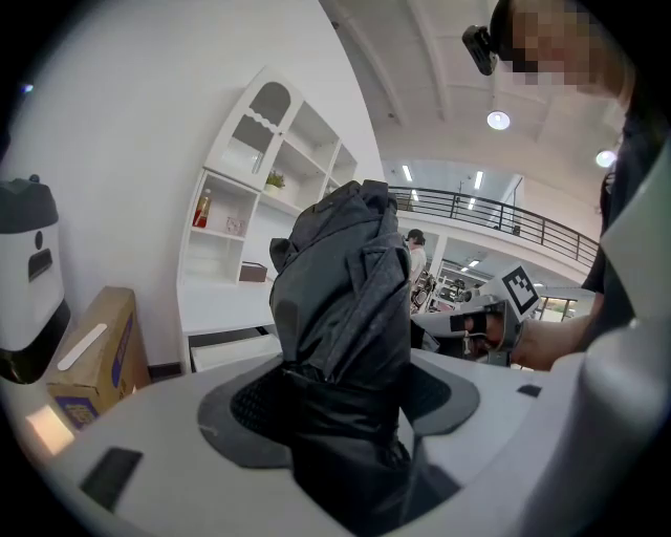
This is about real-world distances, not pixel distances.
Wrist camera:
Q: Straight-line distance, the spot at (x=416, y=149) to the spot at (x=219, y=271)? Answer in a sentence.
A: The real-world distance between the spot at (x=416, y=149) and the spot at (x=219, y=271) is approximately 579.7 centimetres.
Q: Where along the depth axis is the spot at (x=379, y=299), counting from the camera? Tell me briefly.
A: The spot at (x=379, y=299) sits 7.2 centimetres from the camera.
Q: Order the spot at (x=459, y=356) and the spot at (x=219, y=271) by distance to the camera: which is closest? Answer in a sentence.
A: Comparing the spot at (x=459, y=356) with the spot at (x=219, y=271), the nearer to the camera is the spot at (x=459, y=356).
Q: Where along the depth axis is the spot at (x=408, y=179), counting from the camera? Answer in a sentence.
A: From the lens, the spot at (x=408, y=179) is about 445.7 centimetres away.
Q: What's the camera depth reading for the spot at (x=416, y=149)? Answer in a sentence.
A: The spot at (x=416, y=149) lies at roughly 389.7 centimetres from the camera.
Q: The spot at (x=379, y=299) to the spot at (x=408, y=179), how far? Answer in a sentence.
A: The distance of the spot at (x=379, y=299) from the spot at (x=408, y=179) is about 574.5 centimetres.
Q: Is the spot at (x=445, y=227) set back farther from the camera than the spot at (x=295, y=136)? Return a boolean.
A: True
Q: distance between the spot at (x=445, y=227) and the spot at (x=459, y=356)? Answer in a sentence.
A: The distance of the spot at (x=445, y=227) from the spot at (x=459, y=356) is about 435.1 centimetres.
